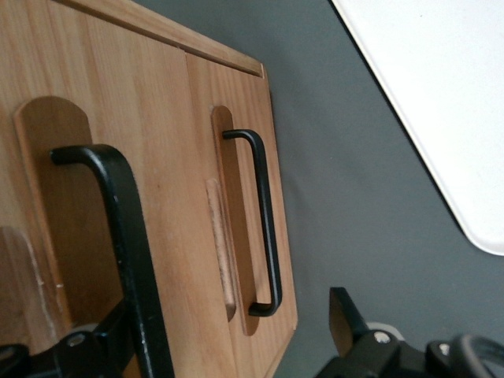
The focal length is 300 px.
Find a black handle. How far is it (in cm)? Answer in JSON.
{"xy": [107, 163], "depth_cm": 11.3}
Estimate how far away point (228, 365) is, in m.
0.24
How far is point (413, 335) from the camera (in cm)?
35.7
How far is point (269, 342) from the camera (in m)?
0.32
